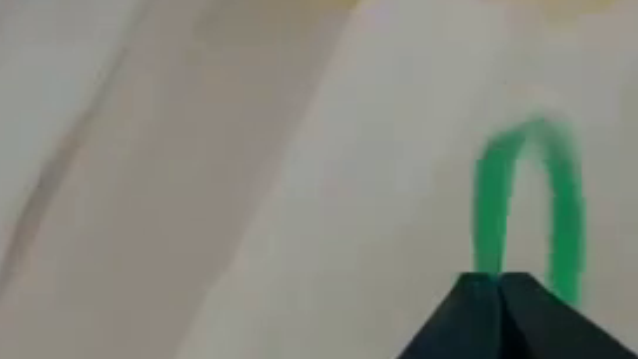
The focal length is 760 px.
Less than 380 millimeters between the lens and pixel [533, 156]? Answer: yes
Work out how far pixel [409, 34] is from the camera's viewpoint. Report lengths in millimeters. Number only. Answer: 185
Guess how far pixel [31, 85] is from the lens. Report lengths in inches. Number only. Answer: 7.8
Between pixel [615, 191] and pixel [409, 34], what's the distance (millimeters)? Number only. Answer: 63
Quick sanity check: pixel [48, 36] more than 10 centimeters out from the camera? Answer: yes
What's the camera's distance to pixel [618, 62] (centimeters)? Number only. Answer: 17.8
